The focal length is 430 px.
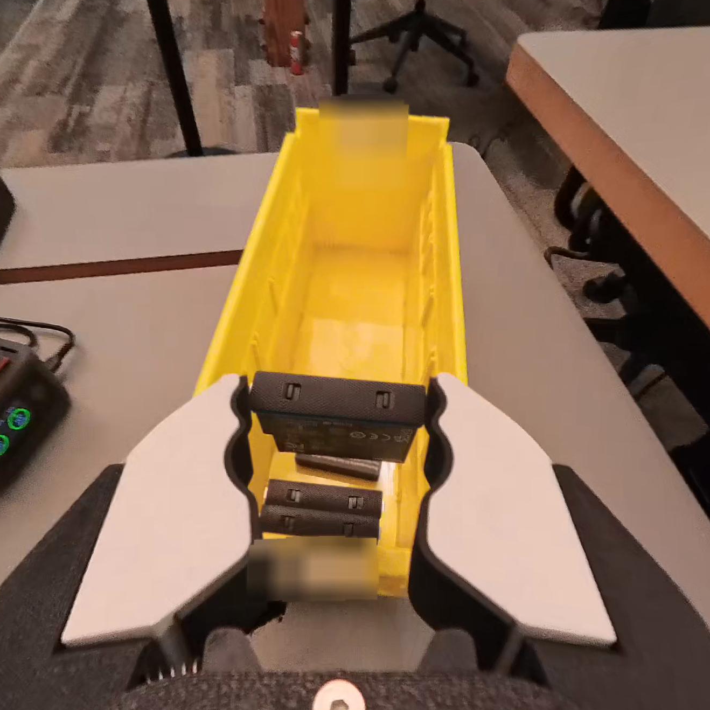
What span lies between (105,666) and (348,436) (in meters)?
0.10

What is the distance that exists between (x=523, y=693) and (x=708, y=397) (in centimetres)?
33.7

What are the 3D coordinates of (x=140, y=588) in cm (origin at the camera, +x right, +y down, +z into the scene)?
(-3.3, 3.6, 6.1)

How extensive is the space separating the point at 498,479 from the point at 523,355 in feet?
0.84

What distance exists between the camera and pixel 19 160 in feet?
5.61

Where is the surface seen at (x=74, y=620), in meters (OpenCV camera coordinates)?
(-0.040, 0.038, 0.056)

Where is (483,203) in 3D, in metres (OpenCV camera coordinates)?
(0.122, -0.141, 0.444)

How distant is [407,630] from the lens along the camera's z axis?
0.20 meters

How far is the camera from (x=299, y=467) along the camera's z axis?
24.7 centimetres

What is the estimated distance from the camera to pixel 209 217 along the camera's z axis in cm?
41.2

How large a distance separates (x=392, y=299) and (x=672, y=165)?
0.647ft

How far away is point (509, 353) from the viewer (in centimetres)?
32.3

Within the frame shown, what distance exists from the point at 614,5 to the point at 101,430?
7.124 ft

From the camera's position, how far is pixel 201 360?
306mm

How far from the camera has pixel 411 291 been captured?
0.33m

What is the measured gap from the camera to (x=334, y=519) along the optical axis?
18.0 centimetres

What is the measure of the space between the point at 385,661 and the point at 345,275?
274 millimetres

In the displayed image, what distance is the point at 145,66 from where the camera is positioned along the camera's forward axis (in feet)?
7.61
